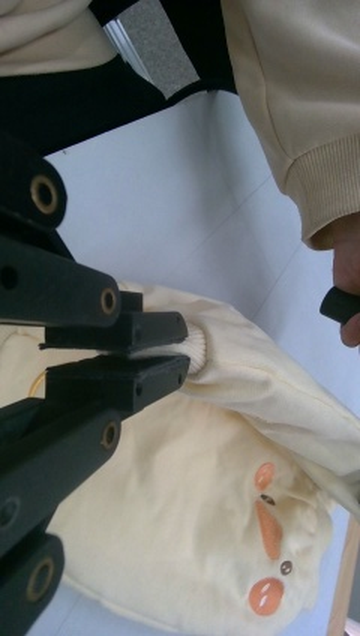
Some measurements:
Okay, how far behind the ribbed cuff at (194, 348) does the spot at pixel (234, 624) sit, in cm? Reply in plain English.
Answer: Seen from the camera, the spot at pixel (234, 624) lies further off than the ribbed cuff at (194, 348) by about 9.4 cm.
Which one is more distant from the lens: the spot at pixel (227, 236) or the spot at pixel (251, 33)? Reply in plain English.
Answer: Comparing the spot at pixel (227, 236) with the spot at pixel (251, 33), the object at greater depth is the spot at pixel (227, 236).
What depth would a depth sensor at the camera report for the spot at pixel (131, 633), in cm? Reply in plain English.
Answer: The depth of the spot at pixel (131, 633) is 19.4 cm.
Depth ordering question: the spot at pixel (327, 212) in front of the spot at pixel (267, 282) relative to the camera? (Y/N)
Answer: Y
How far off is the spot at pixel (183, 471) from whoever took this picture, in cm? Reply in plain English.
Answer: The depth at the spot at pixel (183, 471) is 21.9 cm.
